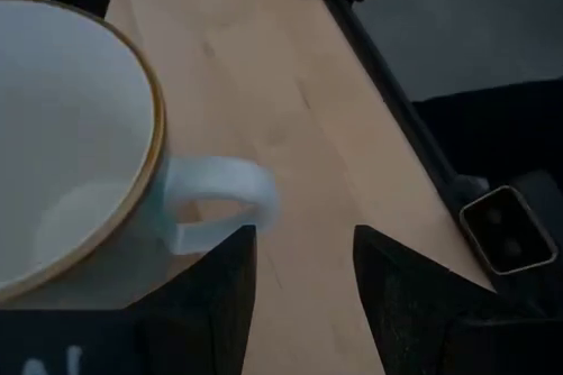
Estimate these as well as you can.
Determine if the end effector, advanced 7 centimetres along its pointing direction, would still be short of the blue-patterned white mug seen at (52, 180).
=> No.
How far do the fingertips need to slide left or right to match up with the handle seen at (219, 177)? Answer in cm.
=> left: 2.8
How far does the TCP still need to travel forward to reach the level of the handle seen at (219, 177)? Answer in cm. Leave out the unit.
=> 1.2
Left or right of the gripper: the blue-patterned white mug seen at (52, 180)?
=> left
